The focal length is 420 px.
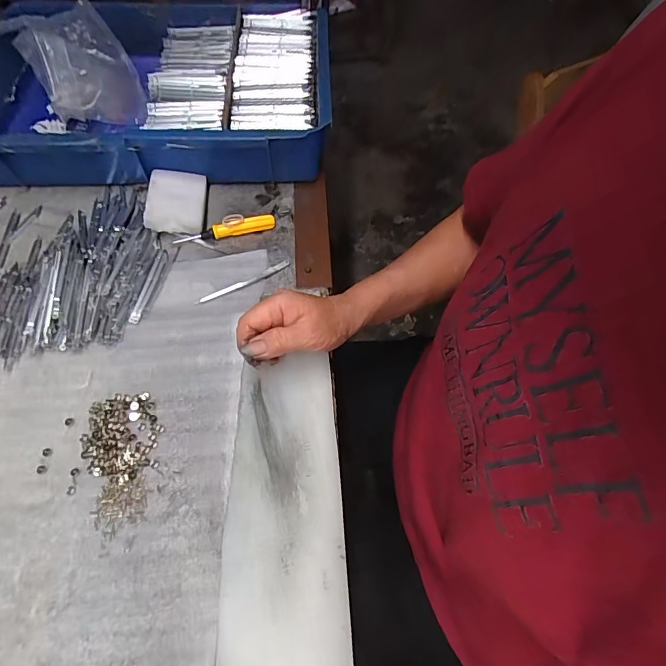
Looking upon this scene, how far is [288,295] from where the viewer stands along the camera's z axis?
0.349 meters

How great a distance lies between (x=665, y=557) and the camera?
0.170m

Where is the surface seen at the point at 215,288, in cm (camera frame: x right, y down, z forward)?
(-12.2, -4.6, 44.0)

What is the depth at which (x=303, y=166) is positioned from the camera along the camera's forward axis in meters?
0.484

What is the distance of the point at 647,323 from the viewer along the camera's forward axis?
0.597ft

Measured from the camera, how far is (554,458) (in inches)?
8.53

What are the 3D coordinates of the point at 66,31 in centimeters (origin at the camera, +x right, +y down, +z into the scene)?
(-31.4, -35.5, 49.8)

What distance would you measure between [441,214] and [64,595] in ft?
4.184

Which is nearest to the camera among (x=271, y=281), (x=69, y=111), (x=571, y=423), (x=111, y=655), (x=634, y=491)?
(x=634, y=491)

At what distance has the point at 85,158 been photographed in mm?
453

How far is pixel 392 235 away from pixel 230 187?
79.2 centimetres

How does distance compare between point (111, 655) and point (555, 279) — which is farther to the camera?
point (111, 655)

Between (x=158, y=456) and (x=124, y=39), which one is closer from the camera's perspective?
(x=158, y=456)

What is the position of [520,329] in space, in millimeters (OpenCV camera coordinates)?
(110, -2, 248)

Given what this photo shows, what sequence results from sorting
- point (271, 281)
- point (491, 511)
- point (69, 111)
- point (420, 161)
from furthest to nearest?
point (420, 161), point (69, 111), point (271, 281), point (491, 511)

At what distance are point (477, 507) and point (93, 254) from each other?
0.426 meters

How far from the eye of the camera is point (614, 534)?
189 mm

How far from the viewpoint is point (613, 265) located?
0.656ft

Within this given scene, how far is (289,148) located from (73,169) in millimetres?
243

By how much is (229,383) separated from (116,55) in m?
0.449

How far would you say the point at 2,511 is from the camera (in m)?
0.334

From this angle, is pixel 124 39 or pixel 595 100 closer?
pixel 595 100

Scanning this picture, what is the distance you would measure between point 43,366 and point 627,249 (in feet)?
1.499
